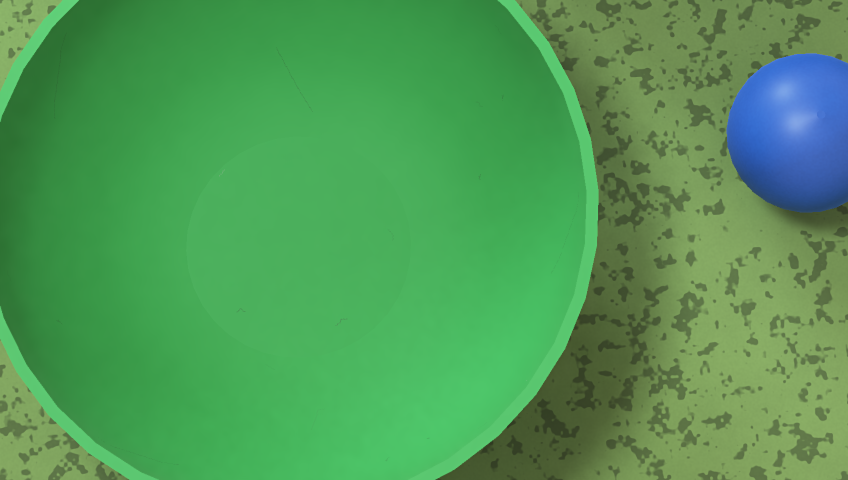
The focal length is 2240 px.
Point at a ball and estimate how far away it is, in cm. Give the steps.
Pixel: (793, 133)
Opposite edges: (787, 57), (787, 209)
Size in the image = 209 − 57 = 152 px
Physical size ≈ 4.0 cm
Distance from the camera = focal length × physical size / size in the image = 2240 × 4.0 / 152 = 58.9 cm
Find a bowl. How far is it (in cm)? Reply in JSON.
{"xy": [290, 231], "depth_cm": 61.6}
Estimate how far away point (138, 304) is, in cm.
60.7
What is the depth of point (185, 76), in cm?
61.2
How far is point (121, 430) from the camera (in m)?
0.573
